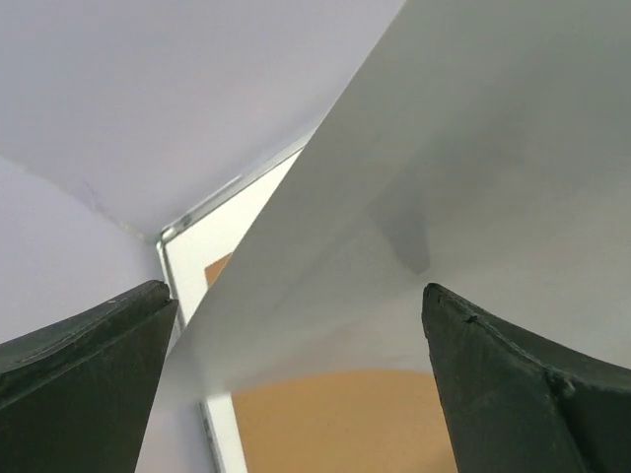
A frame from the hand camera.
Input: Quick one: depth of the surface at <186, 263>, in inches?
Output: Approx. 28.7 in
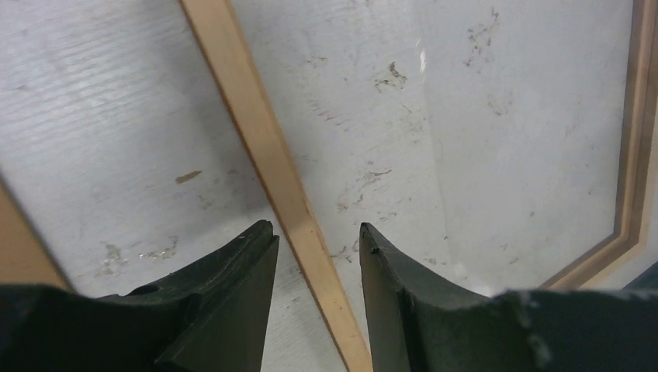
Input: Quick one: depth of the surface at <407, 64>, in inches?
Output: Approx. 7.7 in
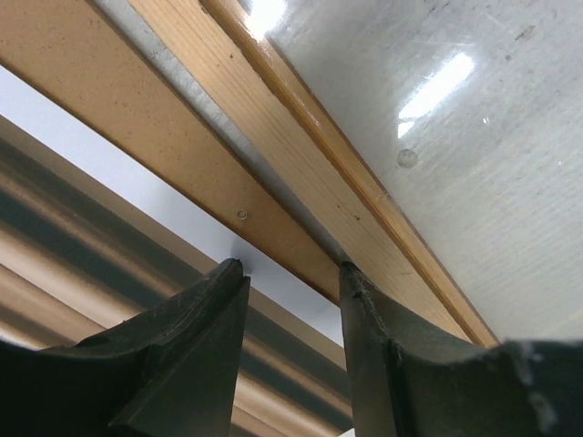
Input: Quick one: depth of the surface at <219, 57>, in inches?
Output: Approx. 4.6 in
